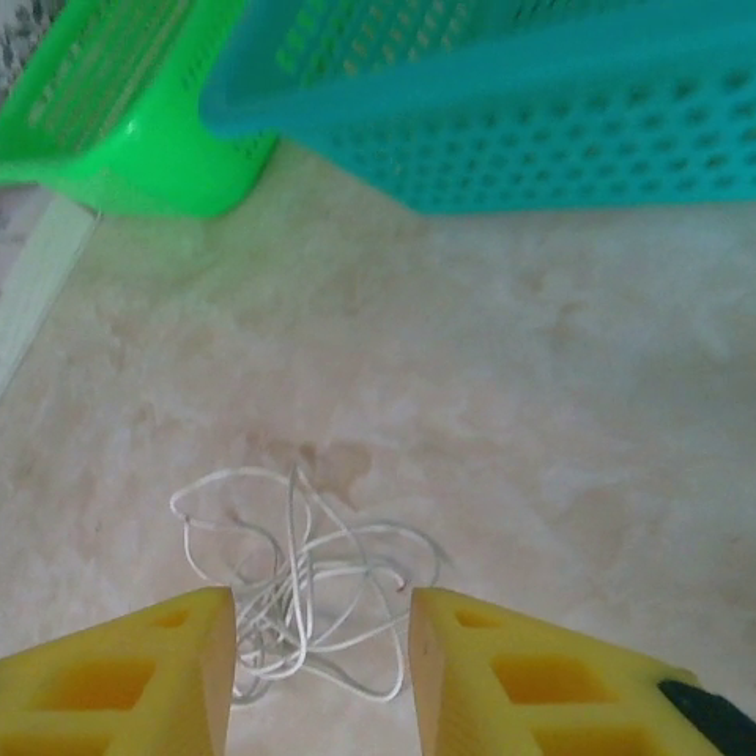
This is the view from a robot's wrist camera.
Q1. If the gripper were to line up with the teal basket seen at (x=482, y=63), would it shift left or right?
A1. right

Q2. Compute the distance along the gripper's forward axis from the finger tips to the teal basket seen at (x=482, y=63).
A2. 98 mm

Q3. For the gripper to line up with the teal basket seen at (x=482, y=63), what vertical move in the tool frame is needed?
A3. up by 78 mm

